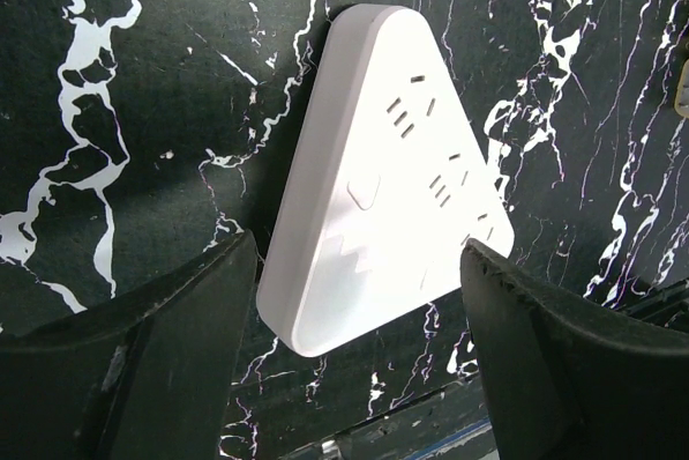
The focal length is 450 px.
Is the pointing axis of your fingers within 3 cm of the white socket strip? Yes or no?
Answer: yes
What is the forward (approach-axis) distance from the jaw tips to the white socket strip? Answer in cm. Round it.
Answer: 3
